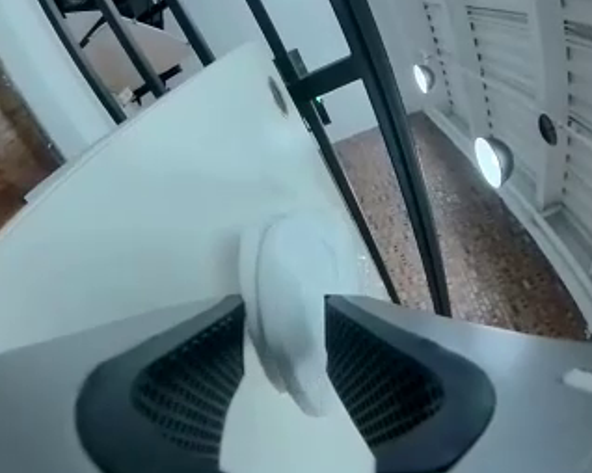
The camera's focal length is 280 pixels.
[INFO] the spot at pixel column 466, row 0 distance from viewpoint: 283.6 centimeters
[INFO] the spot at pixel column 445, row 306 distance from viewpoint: 132.7 centimeters
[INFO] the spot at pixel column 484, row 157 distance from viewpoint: 249.2 centimeters
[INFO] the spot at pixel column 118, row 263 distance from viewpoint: 10.3 centimeters
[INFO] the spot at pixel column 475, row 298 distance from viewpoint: 306.7 centimeters
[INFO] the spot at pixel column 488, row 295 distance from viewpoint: 301.4 centimeters
